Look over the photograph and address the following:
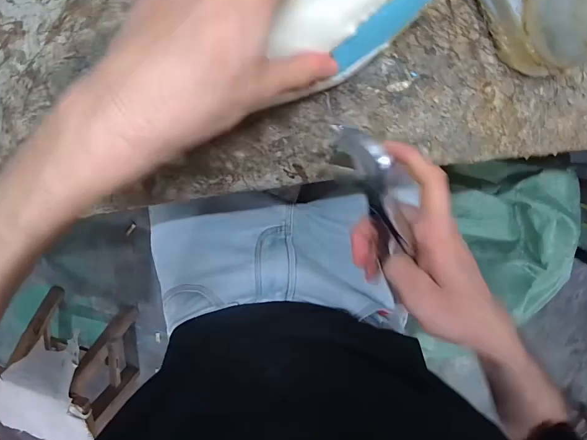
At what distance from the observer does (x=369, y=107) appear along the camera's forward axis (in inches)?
11.29

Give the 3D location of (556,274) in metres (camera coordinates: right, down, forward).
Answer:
(0.678, 0.154, 0.812)

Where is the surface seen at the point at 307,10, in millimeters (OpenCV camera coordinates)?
(9, -125, 204)

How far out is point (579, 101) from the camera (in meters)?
0.292

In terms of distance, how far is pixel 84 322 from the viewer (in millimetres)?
1089

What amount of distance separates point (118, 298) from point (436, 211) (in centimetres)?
109.8

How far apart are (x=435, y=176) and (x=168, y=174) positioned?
0.662ft

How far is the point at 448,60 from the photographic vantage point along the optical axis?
0.278 metres

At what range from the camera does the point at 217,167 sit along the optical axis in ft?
0.969

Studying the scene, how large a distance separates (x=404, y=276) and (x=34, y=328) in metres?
1.048

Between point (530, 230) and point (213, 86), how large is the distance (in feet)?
2.652

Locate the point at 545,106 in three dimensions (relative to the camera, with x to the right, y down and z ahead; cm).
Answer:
(24.0, -10.3, 29.3)

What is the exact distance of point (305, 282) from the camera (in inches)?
18.14

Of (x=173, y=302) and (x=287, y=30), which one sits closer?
(x=287, y=30)

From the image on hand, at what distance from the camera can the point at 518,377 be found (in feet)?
0.895

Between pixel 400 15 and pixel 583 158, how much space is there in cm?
113.5

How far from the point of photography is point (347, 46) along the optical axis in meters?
0.226

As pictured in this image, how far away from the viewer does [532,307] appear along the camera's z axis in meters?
0.861

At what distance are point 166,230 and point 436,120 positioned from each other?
1.274ft
